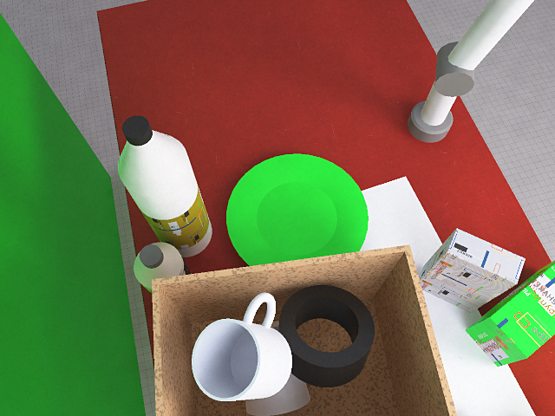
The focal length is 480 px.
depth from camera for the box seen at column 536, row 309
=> Around 652 millimeters.
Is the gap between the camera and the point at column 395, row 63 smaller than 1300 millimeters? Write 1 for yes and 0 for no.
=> 1
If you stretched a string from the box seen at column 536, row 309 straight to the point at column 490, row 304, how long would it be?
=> Approximately 100 millimeters.
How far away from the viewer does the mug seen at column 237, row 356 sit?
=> Close to 564 millimeters.
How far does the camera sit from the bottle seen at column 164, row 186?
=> 572 millimeters.
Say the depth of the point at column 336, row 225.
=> The point at column 336, row 225 sits about 802 millimeters away.
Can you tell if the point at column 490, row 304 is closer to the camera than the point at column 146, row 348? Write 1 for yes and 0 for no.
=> 1
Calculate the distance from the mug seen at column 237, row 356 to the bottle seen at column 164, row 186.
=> About 221 millimeters apart.
